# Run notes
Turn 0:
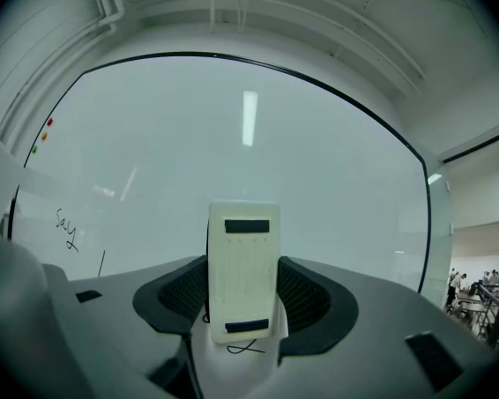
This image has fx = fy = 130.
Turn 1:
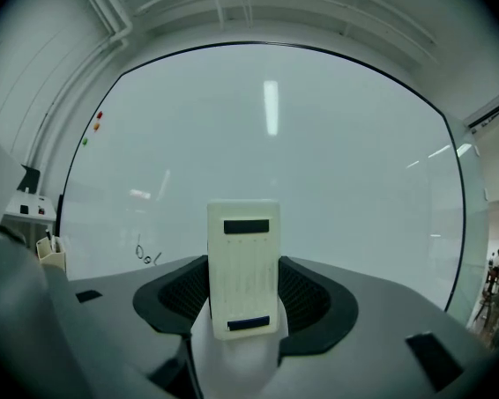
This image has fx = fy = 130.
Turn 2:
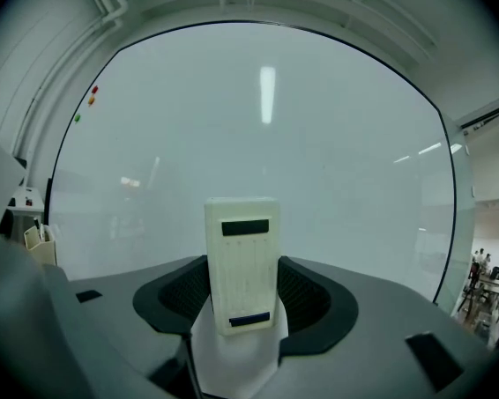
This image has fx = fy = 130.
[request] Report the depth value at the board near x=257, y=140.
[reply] 15.7 cm
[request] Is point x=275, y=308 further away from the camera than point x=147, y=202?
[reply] no
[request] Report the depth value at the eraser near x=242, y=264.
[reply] 8.4 cm
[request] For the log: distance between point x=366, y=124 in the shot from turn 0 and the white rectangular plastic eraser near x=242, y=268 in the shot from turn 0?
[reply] 29.3 cm
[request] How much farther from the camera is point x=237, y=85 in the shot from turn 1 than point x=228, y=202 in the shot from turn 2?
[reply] 9.9 cm
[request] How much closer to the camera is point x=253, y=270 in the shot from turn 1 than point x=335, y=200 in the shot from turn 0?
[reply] 5.2 cm
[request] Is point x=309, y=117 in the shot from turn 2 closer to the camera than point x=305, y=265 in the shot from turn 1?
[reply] no
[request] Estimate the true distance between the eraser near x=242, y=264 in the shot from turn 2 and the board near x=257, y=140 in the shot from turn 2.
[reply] 13.8 cm
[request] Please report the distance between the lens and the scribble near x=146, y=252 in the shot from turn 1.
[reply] 16.4 cm
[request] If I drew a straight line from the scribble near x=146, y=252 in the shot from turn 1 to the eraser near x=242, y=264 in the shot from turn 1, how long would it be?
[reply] 17.0 cm
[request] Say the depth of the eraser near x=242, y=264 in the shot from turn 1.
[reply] 8.6 cm
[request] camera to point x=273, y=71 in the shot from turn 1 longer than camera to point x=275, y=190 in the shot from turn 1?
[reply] yes
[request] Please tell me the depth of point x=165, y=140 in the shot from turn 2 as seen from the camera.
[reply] 15.6 cm
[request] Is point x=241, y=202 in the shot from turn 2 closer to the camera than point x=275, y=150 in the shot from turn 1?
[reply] yes
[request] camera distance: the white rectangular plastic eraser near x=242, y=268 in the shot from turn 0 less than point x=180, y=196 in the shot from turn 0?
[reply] yes
